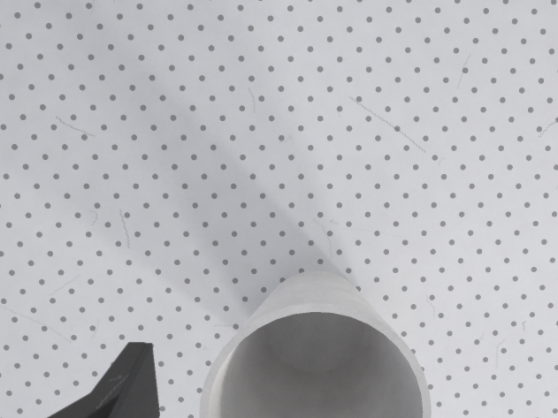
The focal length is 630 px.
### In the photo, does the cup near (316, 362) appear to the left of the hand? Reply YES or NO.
YES

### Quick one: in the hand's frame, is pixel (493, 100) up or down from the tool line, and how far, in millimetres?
27 up

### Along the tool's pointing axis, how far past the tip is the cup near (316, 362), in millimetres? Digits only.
157

